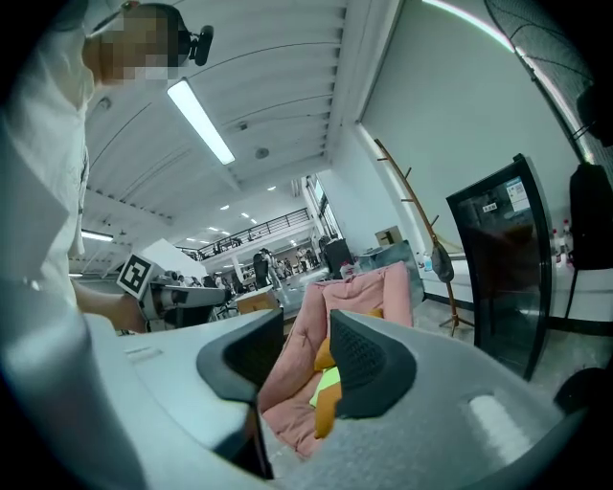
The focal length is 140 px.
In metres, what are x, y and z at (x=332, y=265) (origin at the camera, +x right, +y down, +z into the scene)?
(0.512, 0.528, 2.800)

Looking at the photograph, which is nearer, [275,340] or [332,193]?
[275,340]

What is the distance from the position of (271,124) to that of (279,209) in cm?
244.4

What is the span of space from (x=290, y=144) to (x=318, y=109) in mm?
749

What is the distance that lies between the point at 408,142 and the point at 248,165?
7.820ft

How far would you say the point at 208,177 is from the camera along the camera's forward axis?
6.844 feet

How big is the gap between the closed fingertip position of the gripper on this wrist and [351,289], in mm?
675

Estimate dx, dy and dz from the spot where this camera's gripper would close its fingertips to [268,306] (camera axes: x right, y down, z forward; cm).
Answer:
(-60.6, 103.8, 205.1)

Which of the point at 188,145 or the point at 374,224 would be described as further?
the point at 374,224

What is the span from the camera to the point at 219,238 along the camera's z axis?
391.8cm

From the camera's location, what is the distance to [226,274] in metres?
3.968

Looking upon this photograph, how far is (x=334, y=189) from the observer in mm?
3090

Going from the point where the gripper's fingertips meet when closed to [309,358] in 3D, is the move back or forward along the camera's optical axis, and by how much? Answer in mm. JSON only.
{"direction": "forward", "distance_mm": 510}

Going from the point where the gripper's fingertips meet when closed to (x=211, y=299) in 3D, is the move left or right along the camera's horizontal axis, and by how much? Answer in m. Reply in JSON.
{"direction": "left", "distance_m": 0.146}

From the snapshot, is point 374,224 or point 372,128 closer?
point 372,128

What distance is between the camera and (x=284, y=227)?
156.44 inches

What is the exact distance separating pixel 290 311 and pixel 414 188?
8.894ft

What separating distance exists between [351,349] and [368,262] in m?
1.688

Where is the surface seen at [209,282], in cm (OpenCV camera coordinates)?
(-240.6, 108.6, 309.6)

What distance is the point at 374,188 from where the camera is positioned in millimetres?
1788

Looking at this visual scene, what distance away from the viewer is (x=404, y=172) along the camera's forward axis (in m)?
1.382

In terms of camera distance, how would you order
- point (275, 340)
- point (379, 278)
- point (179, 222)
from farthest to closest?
point (179, 222) → point (379, 278) → point (275, 340)

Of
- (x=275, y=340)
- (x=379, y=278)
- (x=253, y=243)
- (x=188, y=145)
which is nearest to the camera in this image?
(x=275, y=340)

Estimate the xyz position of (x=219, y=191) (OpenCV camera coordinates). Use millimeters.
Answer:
(-1764, -954, 2603)

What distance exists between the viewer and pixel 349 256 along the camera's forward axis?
281.6 centimetres

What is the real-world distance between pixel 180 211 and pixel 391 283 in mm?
3774

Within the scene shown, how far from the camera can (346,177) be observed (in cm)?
240.0
